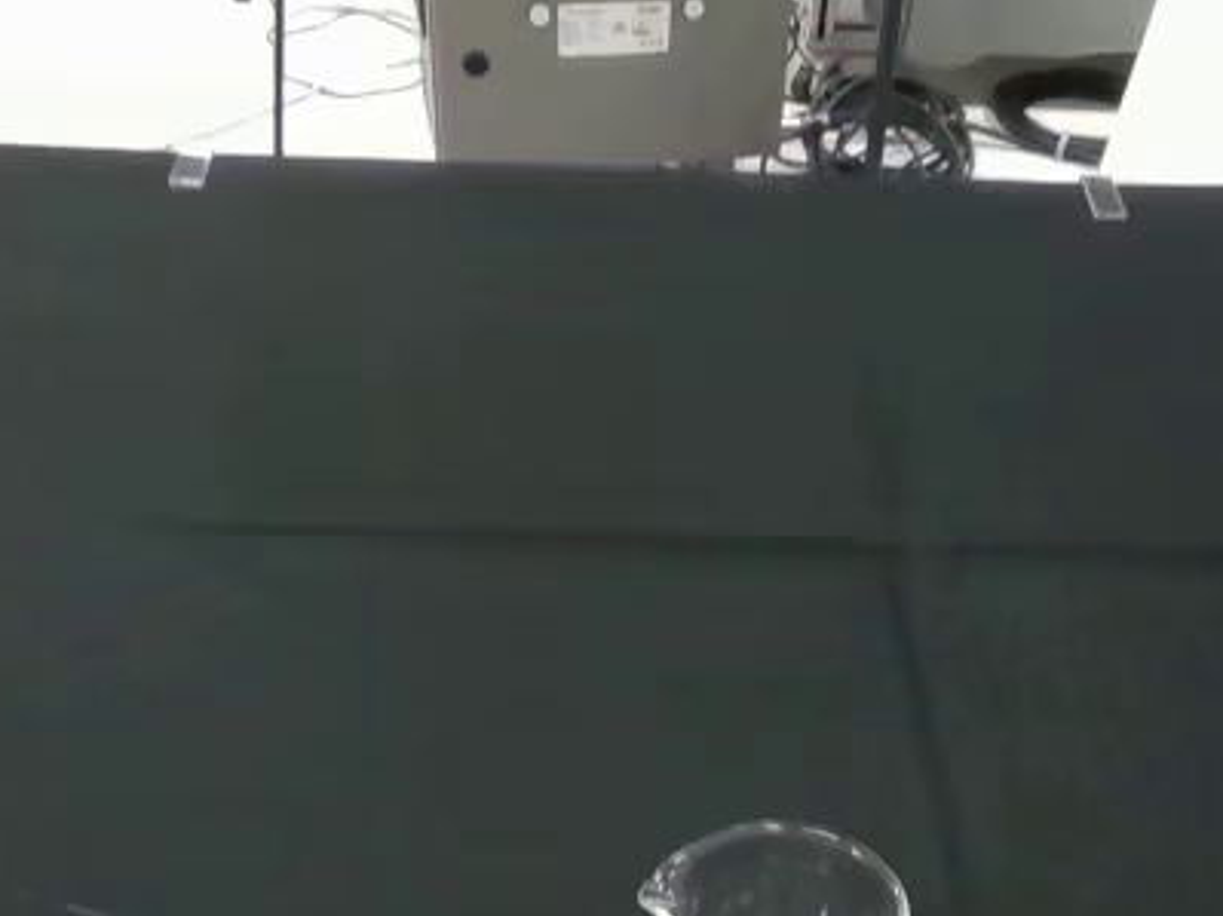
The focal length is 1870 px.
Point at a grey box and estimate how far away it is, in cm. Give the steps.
Pixel: (596, 41)
Edges: (427, 56), (786, 56)
Span in pixels = 786 - 427 = 359 px
Real span ≈ 41.0 cm
Depth = focal length · real span / span in pixels = 1870 · 41.0 / 359 = 213.6 cm
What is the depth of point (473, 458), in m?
0.819
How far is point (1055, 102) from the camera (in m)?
2.727
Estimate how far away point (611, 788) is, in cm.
67.5
